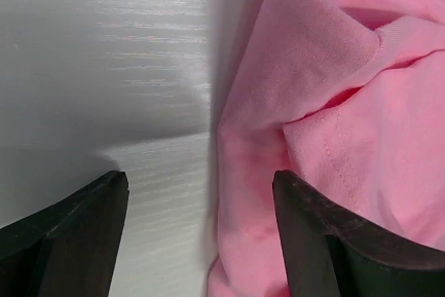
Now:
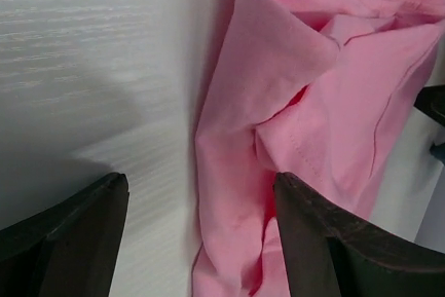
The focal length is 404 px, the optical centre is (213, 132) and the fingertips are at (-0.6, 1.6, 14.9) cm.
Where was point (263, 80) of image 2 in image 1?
[287, 70]
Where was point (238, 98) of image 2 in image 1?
[260, 89]
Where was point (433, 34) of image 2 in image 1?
out of view
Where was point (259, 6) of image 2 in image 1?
out of view
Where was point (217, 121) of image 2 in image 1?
[239, 114]
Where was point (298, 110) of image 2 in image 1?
[336, 115]
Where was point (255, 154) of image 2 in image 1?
[287, 163]
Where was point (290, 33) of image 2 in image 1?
[319, 17]
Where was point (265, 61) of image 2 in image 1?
[291, 49]
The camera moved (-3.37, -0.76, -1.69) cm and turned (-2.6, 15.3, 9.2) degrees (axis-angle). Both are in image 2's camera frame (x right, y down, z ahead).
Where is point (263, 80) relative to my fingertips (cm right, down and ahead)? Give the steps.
Same point in image 1: (287, 70)
Lens distortion: small
Without the rotation = (287, 70) rotated by (2.6, -15.3, -9.2) degrees = (166, 49)
Shift in x = 166 - 263 = -97 px
Pixels from centre = 166 - 213 = -47 px
Depth = (focal length * move right - pixels from centre * move ahead) / shift = (404 * (-3.37) - (-47) * (-1.69)) / (-97) = (-1361.48 - 79.43) / (-97) = -1440.91 / (-97) = 14.9 cm
Right of the camera = (x - centre x) * depth / focal length = (263 - 213) * 14.9 / 404 = 1.8 cm
Down from the camera = (y - centre y) * depth / focal length = (80 - 132) * 14.9 / 404 = -1.9 cm
From the fingertips = (right, down, depth) - fingertips = (1.8, -1.9, 14.9) - (-0.6, 1.6, 14.9) = (2.4, -3.5, 0.0) cm
Would the fingertips close on that exact spot? no
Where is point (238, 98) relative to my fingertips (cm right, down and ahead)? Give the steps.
Same point in image 1: (260, 89)
Lens distortion: small
Without the rotation = (260, 89) rotated by (2.6, -15.3, -9.2) degrees = (143, 72)
Shift in x = 143 - 238 = -95 px
Pixels from centre = 143 - 213 = -70 px
Depth = (focal length * move right - pixels from centre * move ahead) / shift = (404 * (-3.37) - (-70) * (-1.69)) / (-95) = (-1361.48 - 118.3) / (-95) = -1479.78 / (-95) = 15.6 cm
Right of the camera = (x - centre x) * depth / focal length = (238 - 213) * 15.6 / 404 = 1.0 cm
Down from the camera = (y - centre y) * depth / focal length = (98 - 132) * 15.6 / 404 = -1.3 cm
From the fingertips = (right, down, depth) - fingertips = (1.0, -1.3, 15.6) - (-0.6, 1.6, 14.9) = (1.6, -2.9, 0.7) cm
Would the fingertips close on that exact spot? no
